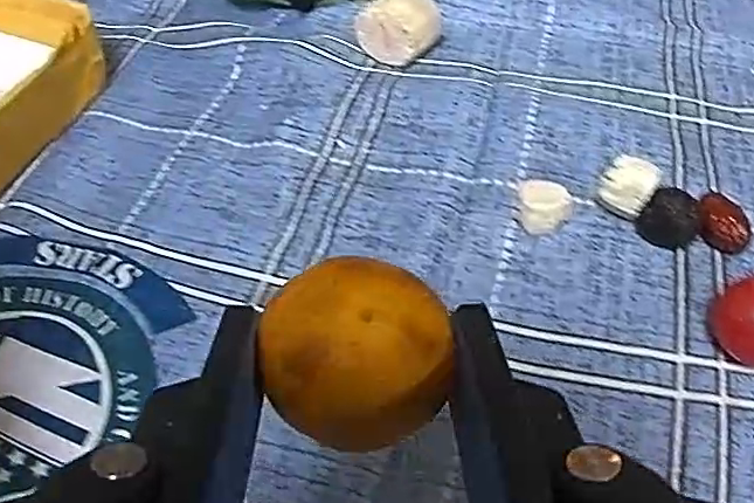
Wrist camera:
The brownish-orange round fruit @ (355,349) measures 2.9 centimeters across.
In this image, the depth of the brownish-orange round fruit @ (355,349) is roughly 9.9 centimeters.
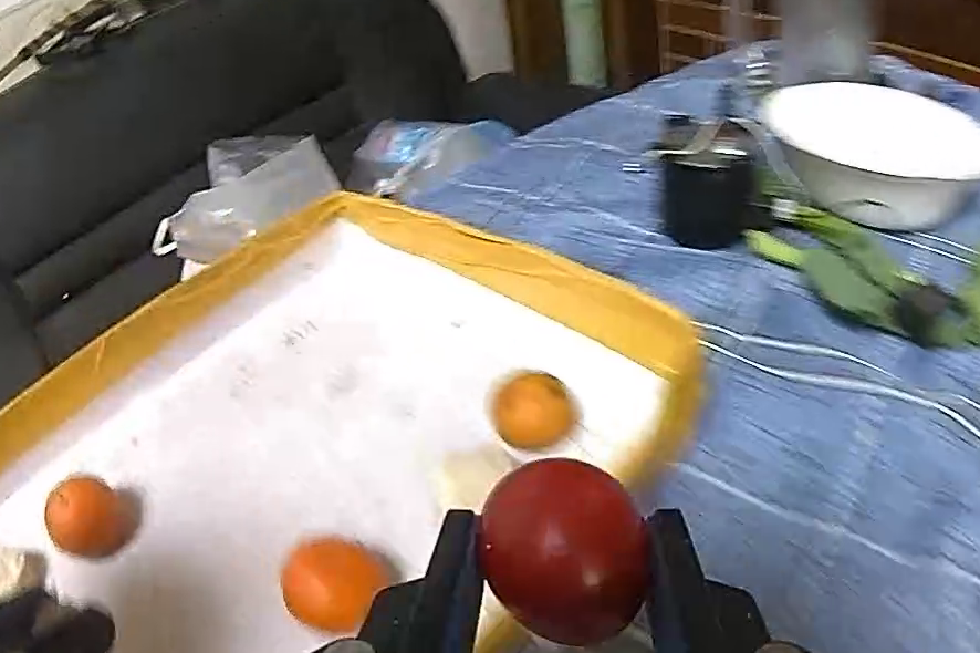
The red fruit @ (563,537) measures 2.6 centimeters across.
In this image, the depth of the red fruit @ (563,537) is roughly 9.7 centimeters.
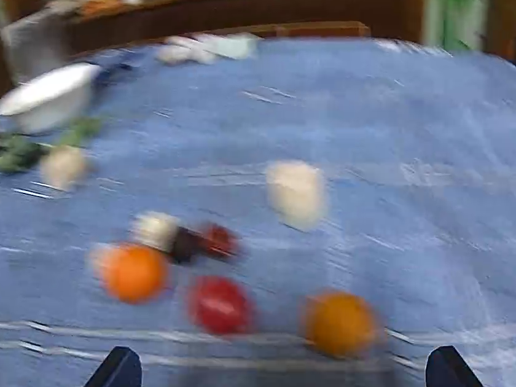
In this image, the depth of the white bowl is roughly 33.9 centimeters.
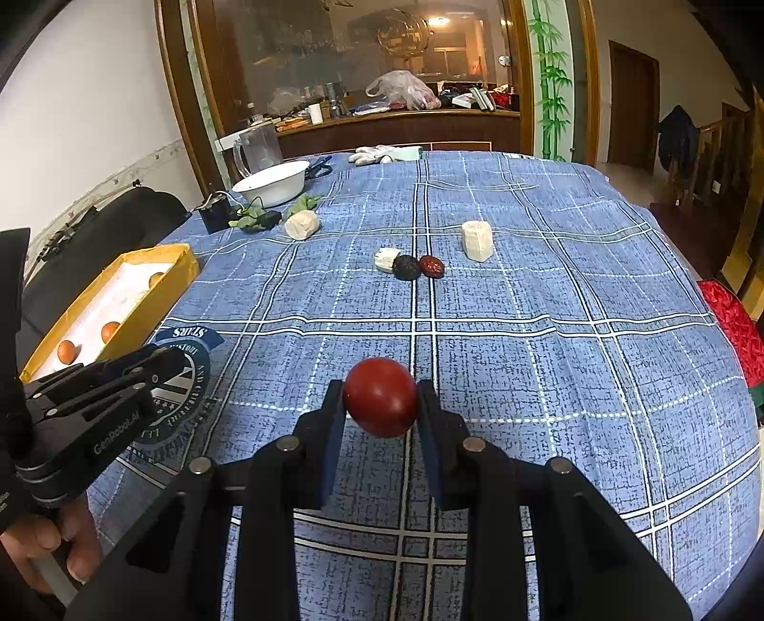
In this image, the depth of the red fruit @ (380,389) is roughly 9.6 centimeters.
